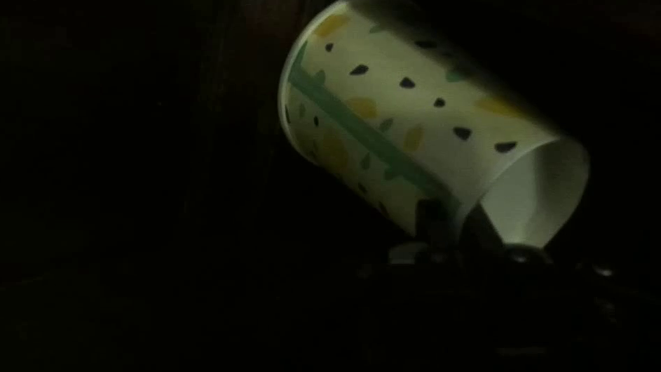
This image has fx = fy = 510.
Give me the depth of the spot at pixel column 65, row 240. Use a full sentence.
The distance between the lens and the spot at pixel column 65, row 240 is 21.7 centimeters.
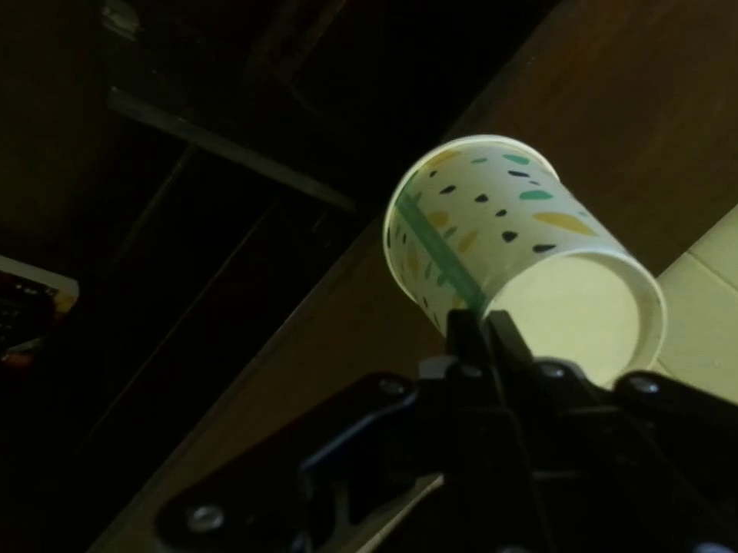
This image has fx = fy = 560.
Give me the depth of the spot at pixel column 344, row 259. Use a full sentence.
The distance between the lens and the spot at pixel column 344, row 259 is 32.0 centimeters.
